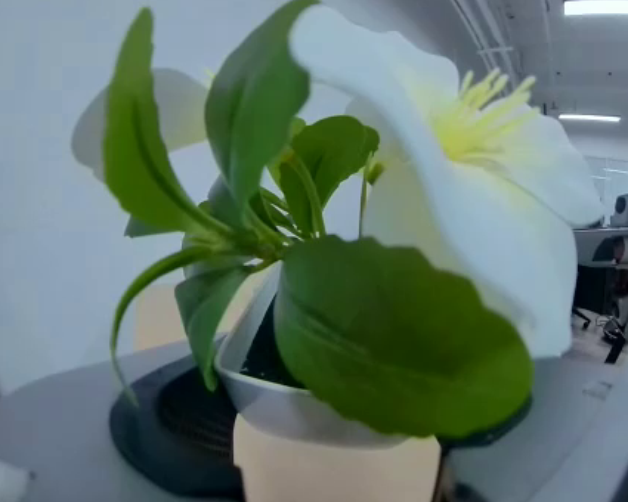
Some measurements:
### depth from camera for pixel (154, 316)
51.1 cm

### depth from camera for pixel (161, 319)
50.6 cm

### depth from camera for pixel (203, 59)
58.9 cm

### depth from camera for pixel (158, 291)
63.9 cm

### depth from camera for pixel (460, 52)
170.6 cm

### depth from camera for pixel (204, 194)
74.4 cm

